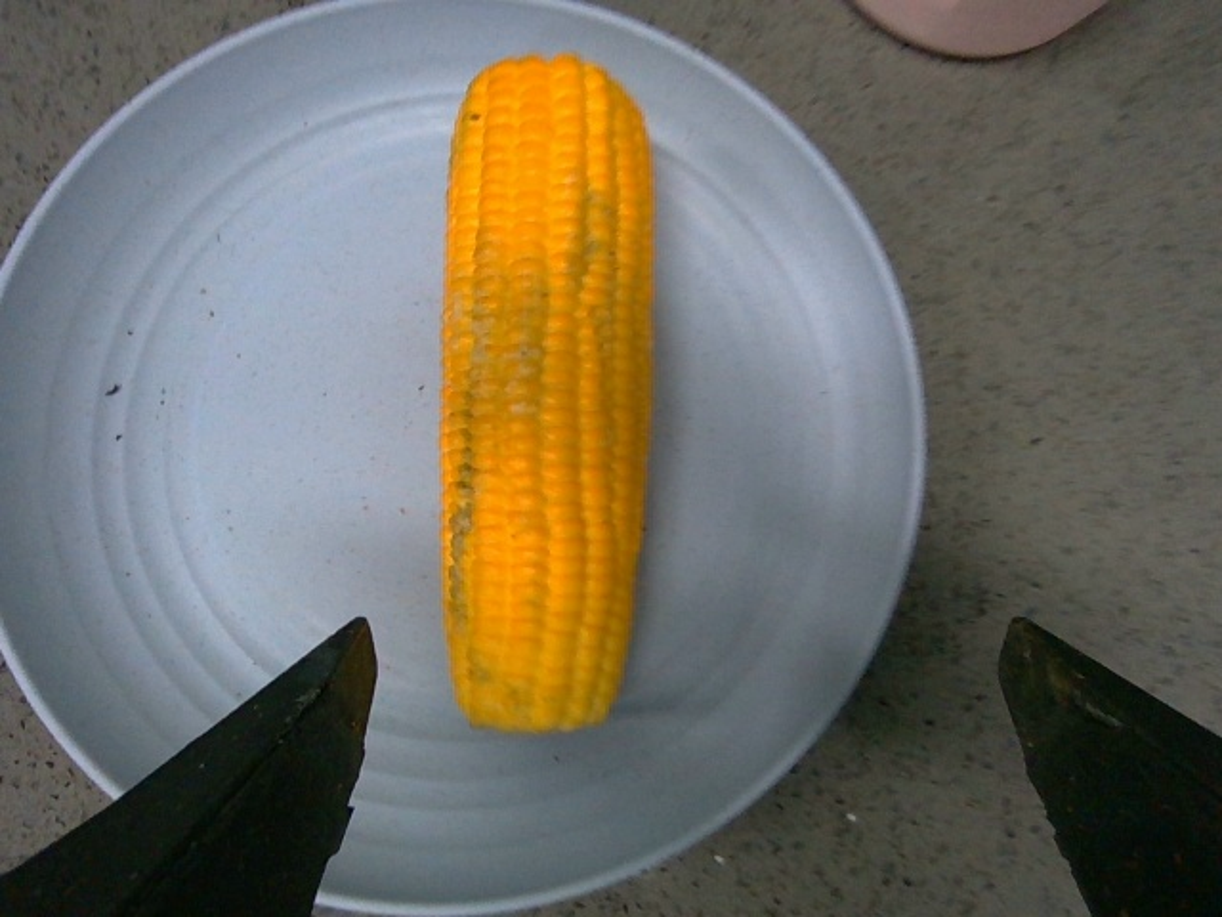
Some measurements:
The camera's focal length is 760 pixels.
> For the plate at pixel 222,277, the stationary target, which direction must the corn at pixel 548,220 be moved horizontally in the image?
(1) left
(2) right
1
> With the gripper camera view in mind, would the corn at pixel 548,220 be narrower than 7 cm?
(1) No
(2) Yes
2
